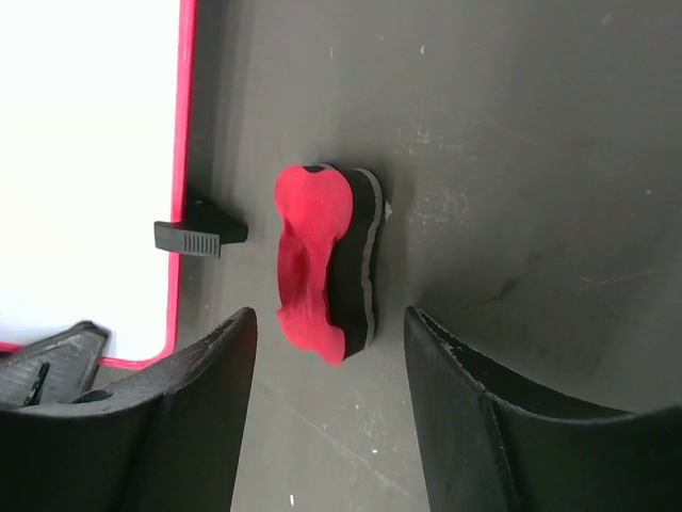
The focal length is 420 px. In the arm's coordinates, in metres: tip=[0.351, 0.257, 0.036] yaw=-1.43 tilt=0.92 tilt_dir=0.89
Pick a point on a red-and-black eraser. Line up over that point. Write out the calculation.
Red-and-black eraser: at (325, 261)
Where the gripper would land: (333, 315)
Gap right in the image ~ -0.002 m
Gap up in the image ~ 0.020 m
Image right, in the arm's axes = (cos(yaw), sin(yaw)) = (cos(-1.43), sin(-1.43)) = (0.140, -0.990)
Image up, in the arm's axes = (-sin(yaw), cos(yaw)) = (0.990, 0.140)
Move = gap right * image right + gap up * image up = -0.002 * (0.140, -0.990) + 0.020 * (0.990, 0.140) = (0.020, 0.005) m
Target = tip + move = (0.351, 0.257) + (0.020, 0.005) = (0.371, 0.262) m
Distance to move = sqrt(0.020**2 + 0.005**2) = 0.021 m
Lined up before the move (within 0.02 m)? 0.021 >= 0.02, so no
